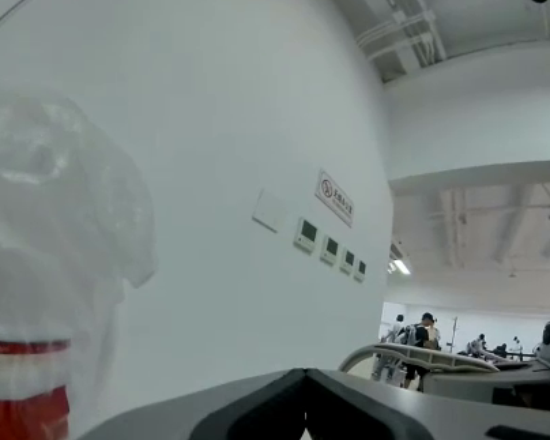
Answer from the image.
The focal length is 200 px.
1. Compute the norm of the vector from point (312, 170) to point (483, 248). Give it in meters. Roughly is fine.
approx. 5.20 metres
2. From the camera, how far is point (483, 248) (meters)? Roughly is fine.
approx. 3.24 metres
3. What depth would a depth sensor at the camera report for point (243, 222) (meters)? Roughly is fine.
approx. 0.48 metres
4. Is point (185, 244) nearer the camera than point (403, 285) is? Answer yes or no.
yes
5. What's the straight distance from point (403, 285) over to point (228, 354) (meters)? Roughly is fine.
approx. 5.60 metres
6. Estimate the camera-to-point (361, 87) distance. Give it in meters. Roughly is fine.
approx. 1.20 metres
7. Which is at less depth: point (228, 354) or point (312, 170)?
point (228, 354)
